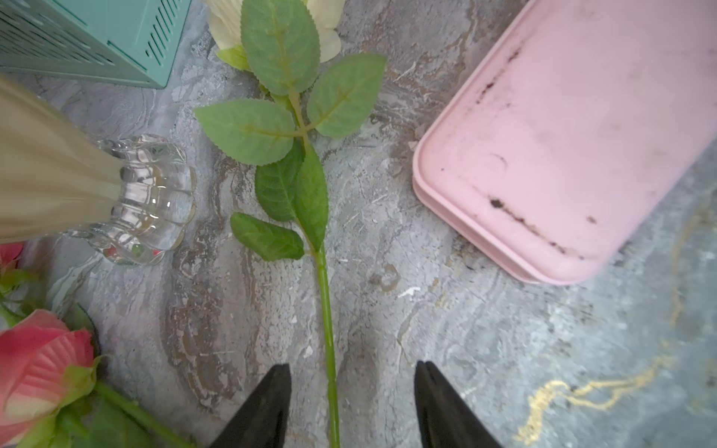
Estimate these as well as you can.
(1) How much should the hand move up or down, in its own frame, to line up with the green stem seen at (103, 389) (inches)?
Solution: Down by 3 inches
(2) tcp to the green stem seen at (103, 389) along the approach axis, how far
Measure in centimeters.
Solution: 4 centimeters
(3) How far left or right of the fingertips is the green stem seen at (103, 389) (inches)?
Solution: Left by 6 inches
